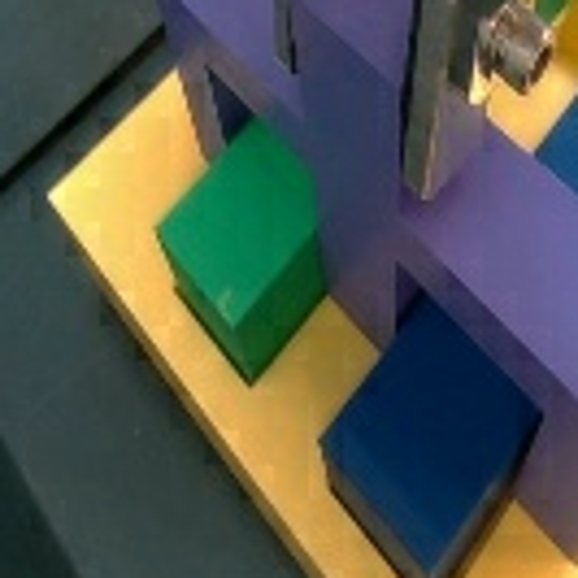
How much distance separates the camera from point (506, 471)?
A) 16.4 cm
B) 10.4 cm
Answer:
A) 16.4 cm
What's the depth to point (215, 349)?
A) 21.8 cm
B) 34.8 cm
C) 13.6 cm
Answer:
A) 21.8 cm
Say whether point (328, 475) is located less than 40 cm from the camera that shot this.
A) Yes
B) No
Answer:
A) Yes
